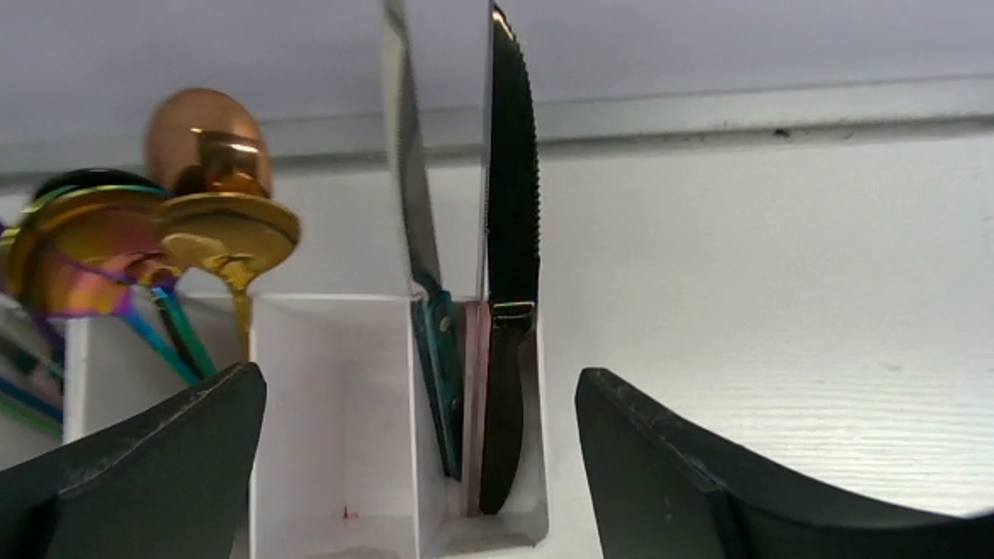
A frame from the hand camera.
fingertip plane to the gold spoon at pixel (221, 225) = 4.1 cm
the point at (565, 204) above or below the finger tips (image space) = above
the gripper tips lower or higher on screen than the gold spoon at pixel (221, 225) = lower
